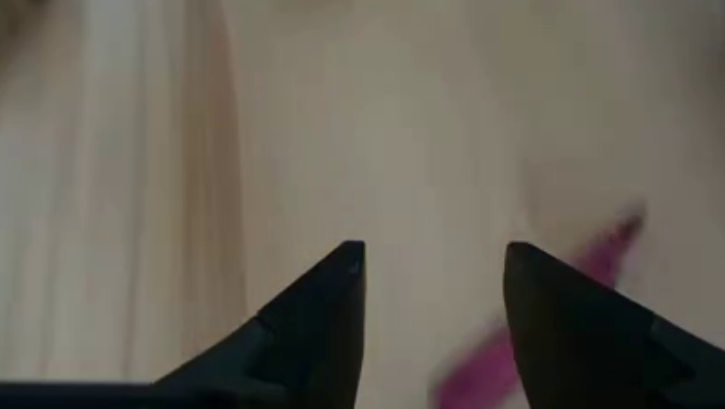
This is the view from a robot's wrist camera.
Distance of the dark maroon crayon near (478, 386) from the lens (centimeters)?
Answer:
The depth is 18.4 centimeters.
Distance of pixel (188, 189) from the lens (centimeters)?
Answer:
The depth is 25.9 centimeters.
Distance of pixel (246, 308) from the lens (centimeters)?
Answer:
The depth is 22.6 centimeters.
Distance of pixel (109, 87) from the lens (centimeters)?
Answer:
The depth is 30.2 centimeters.
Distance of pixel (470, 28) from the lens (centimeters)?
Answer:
The depth is 25.0 centimeters.
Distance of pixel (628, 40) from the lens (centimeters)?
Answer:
The depth is 22.5 centimeters.
